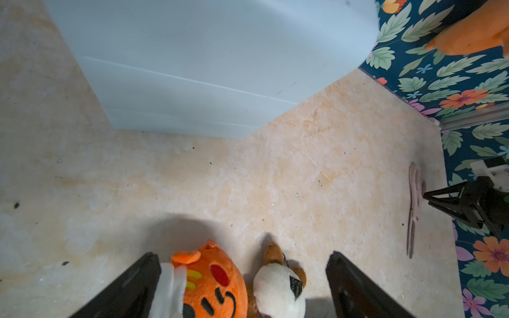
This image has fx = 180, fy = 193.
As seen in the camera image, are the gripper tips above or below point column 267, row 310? Above.
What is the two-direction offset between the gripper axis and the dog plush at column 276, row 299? Right: 3.1 centimetres and down: 11.5 centimetres.
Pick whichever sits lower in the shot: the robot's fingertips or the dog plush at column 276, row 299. The dog plush at column 276, row 299.
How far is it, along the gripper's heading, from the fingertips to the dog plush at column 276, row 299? ~4.0 centimetres.
